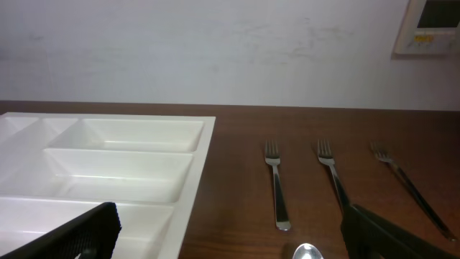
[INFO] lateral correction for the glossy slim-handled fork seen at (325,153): right
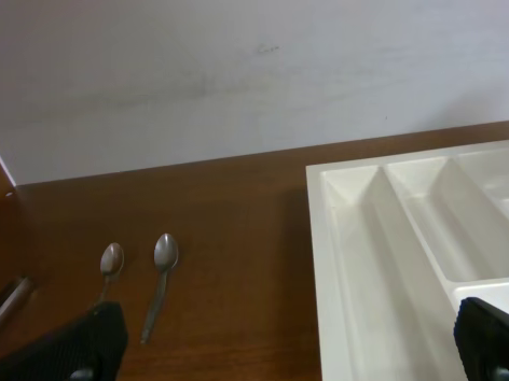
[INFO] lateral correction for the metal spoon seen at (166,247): left
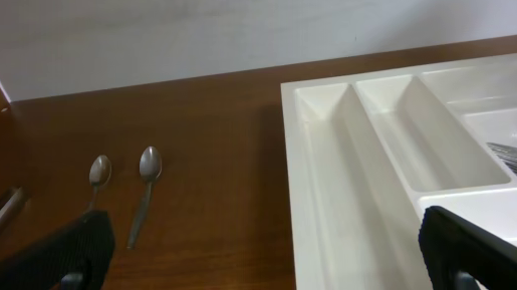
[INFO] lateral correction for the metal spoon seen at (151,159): left
